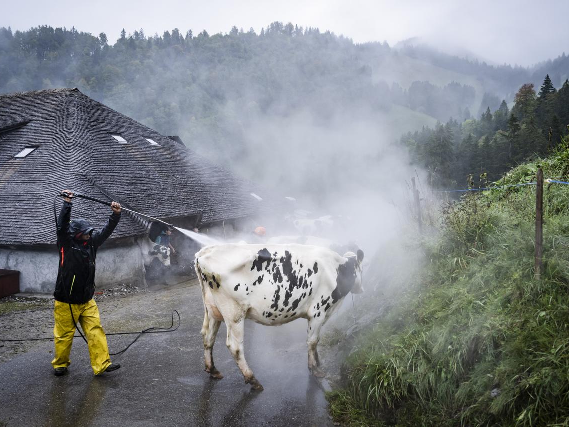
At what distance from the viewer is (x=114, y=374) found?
226 inches

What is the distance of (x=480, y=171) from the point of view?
62.6ft

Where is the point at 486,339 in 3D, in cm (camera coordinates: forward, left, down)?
(400, -197, 123)

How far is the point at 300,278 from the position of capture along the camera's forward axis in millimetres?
5564

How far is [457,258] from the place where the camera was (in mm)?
5732

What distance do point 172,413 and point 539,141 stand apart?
52.1 ft

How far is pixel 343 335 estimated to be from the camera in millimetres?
6565

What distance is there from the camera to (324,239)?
8.65m

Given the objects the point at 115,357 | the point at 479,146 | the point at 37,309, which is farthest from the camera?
the point at 479,146

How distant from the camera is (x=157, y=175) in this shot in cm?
1670

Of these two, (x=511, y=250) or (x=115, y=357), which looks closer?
(x=511, y=250)

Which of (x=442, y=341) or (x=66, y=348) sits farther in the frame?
(x=66, y=348)

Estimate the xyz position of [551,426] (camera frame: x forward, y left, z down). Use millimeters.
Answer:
(3121, -2024, 1615)

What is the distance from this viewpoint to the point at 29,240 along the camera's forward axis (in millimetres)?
11194

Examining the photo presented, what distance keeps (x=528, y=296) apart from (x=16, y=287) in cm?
1269

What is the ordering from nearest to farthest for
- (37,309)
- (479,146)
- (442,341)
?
1. (442,341)
2. (37,309)
3. (479,146)

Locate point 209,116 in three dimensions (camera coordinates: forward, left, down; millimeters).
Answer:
(52280, 9544, -12346)

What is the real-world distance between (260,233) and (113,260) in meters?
4.65

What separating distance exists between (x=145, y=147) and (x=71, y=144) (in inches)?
153

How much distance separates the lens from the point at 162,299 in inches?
411

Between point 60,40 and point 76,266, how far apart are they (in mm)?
77876

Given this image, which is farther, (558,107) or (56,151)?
(558,107)

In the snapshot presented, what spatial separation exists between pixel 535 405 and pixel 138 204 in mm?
12966
